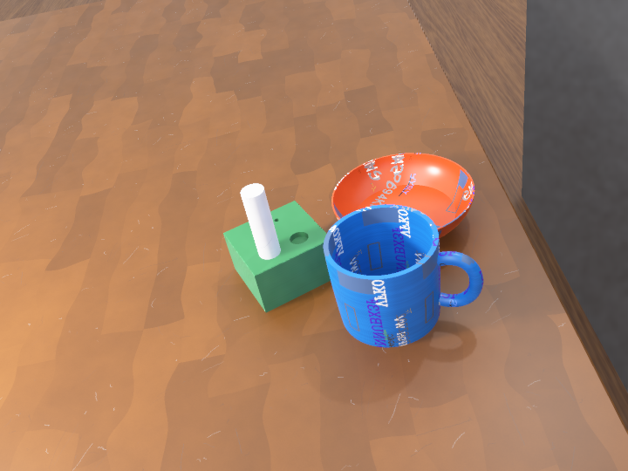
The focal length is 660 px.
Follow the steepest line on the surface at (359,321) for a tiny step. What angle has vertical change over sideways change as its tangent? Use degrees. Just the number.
87
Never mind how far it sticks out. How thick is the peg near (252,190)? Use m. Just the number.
0.02
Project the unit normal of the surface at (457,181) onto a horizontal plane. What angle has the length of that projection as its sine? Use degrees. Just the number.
57
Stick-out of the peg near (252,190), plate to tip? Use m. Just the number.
0.06
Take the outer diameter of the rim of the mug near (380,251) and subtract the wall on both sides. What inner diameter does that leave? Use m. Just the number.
0.08
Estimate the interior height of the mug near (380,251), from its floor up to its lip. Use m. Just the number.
0.07
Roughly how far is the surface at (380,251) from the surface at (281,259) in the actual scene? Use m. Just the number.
0.08
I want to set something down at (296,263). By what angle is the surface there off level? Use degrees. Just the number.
90
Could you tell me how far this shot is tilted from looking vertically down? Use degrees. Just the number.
52
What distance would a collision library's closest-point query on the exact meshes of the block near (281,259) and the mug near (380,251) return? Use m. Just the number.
0.02
